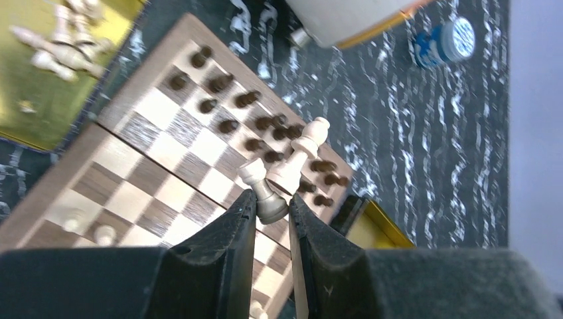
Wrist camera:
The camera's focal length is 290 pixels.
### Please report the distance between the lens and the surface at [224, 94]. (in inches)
12.2

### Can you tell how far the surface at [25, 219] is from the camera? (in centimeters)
23.0

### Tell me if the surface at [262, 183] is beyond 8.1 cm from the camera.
yes

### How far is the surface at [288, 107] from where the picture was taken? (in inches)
13.8

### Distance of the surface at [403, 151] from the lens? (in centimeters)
50.2

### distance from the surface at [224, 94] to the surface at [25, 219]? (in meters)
0.206

